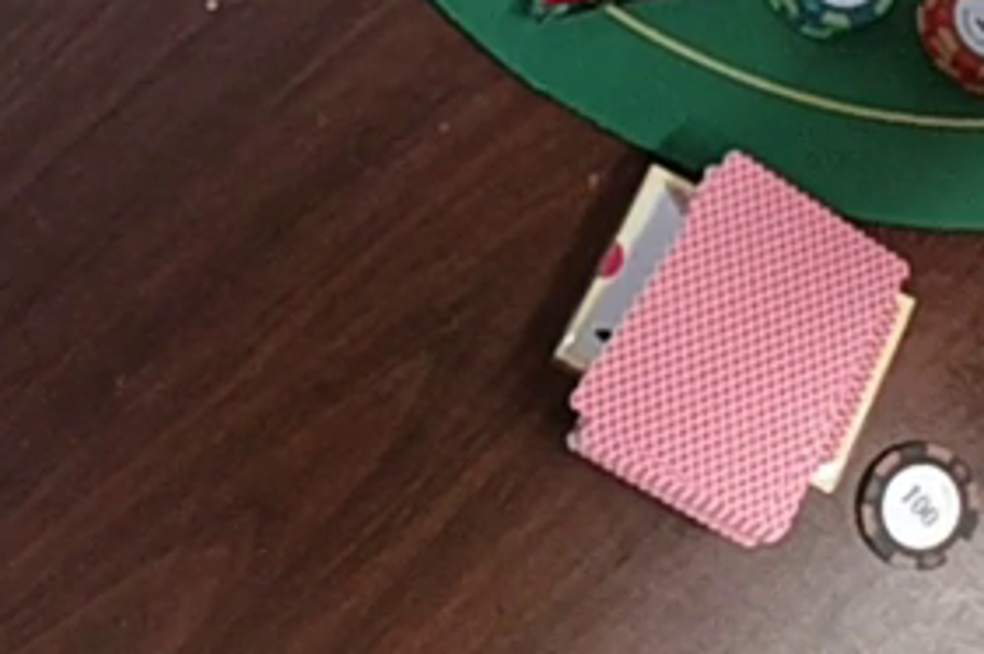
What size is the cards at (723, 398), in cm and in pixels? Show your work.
Actual size ≈ 9.6 cm
Edge pixels: (662, 501), (834, 213)
Size in pixels = sqrt((834 - 662)^2 + (501 - 213)^2) = 335 px
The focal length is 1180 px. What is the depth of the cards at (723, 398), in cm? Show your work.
Depth = focal length * actual size / size in pixels = 1180 * 9.6 / 335 = 33.8 cm
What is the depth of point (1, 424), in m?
0.351
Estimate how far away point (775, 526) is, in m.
0.311
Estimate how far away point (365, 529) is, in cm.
34.4
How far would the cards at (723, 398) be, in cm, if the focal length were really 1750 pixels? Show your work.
Depth = focal length * actual size / size in pixels = 1750 * 9.6 / 335 = 50.1 cm
